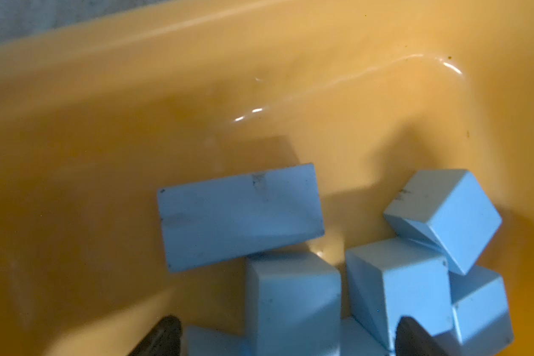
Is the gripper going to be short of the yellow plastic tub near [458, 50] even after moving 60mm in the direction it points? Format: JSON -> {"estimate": true}
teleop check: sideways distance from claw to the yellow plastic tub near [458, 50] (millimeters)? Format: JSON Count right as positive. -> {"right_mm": 92}
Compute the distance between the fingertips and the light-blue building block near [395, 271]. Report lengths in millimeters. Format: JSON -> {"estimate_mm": 47}
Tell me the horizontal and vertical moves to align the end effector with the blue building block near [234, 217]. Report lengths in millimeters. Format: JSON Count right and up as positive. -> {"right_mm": -20, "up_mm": 24}
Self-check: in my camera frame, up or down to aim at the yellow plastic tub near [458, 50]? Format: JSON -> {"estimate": "up"}
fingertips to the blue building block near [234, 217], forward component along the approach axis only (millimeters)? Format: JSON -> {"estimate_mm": 24}
